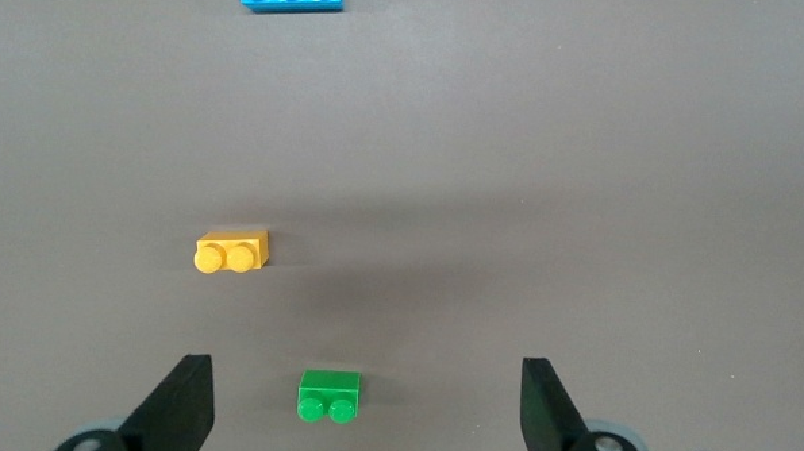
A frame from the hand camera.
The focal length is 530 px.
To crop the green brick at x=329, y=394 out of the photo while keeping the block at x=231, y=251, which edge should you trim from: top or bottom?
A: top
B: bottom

B: bottom

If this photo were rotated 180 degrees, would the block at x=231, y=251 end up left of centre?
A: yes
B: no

B: no

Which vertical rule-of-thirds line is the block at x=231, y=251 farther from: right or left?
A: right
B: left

A: right

